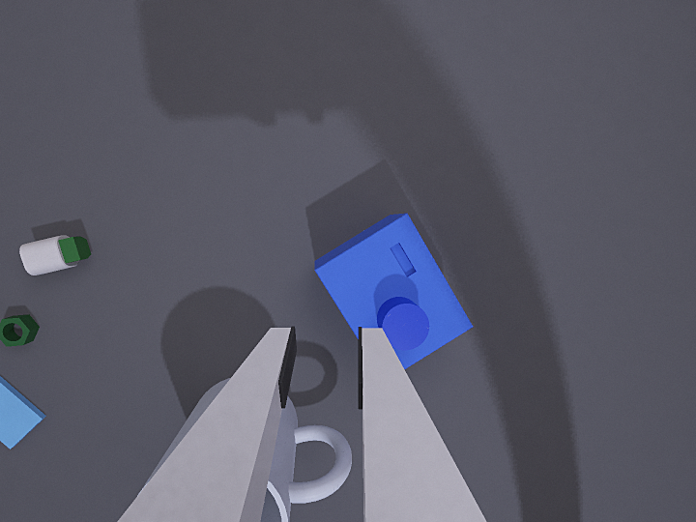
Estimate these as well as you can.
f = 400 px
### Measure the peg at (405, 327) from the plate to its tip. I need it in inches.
0.8 inches

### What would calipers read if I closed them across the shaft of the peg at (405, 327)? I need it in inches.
1.1 inches

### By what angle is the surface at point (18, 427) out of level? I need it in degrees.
0 degrees

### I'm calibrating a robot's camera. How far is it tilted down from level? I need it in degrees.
83 degrees

